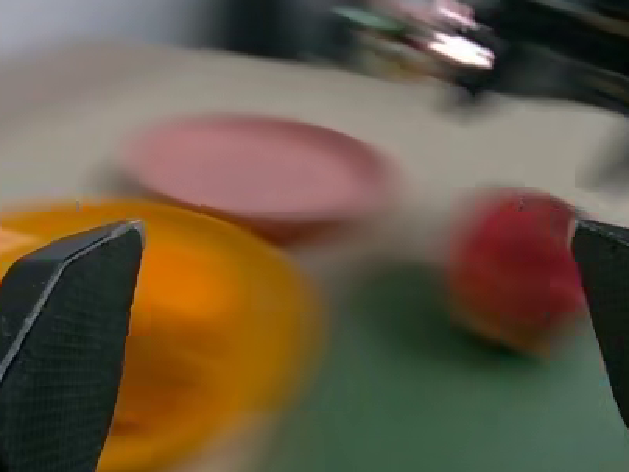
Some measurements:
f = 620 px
[INFO] pixel x=59, y=382 depth from viewpoint: 7.1 centimetres.
[INFO] closer to camera (pixel x=290, y=418 vs pixel x=305, y=147): Pixel x=290, y=418.
[INFO] pixel x=598, y=324 to pixel x=305, y=147 dist: 46.0 centimetres.
[INFO] camera-to-pixel x=237, y=408 distance: 24.4 centimetres.
[INFO] camera range to pixel x=41, y=343: 6.6 centimetres.
[INFO] depth at pixel x=170, y=72: 77.5 centimetres.
